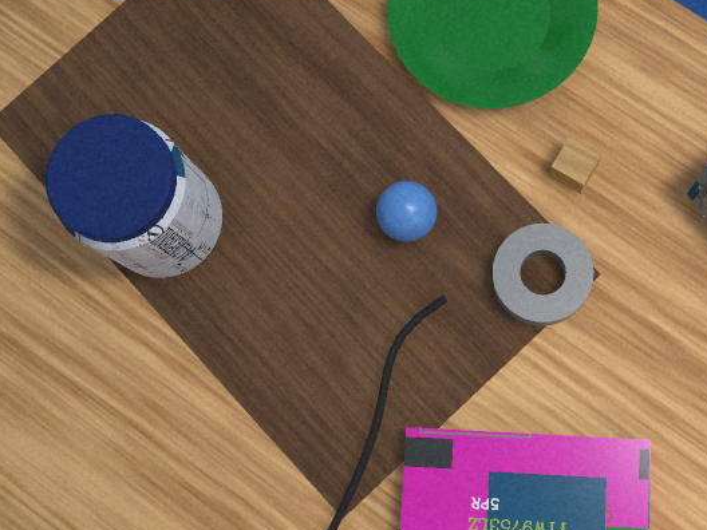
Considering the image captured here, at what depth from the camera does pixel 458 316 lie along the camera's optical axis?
2.551 feet

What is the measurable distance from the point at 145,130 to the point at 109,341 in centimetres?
18.2

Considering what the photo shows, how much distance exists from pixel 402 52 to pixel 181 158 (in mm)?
191

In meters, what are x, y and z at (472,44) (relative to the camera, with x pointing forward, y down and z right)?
(0.812, -0.163, 0.088)

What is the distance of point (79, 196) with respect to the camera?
0.698 metres

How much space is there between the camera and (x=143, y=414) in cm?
79.4

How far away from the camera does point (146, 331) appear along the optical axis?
80.6cm

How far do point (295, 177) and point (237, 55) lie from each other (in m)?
0.106

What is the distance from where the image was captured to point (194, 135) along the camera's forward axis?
0.828 metres

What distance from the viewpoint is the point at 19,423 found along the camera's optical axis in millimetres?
805

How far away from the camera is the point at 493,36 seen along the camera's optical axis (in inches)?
31.95

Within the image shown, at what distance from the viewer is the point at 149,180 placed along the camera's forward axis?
0.695 metres

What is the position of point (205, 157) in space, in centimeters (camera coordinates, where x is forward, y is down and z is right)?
(82.4, -8.0, -10.9)

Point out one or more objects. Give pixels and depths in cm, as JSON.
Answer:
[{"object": "plate", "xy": [493, 10], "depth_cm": 81.6}, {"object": "jar", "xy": [133, 196], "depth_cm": 69.4}]
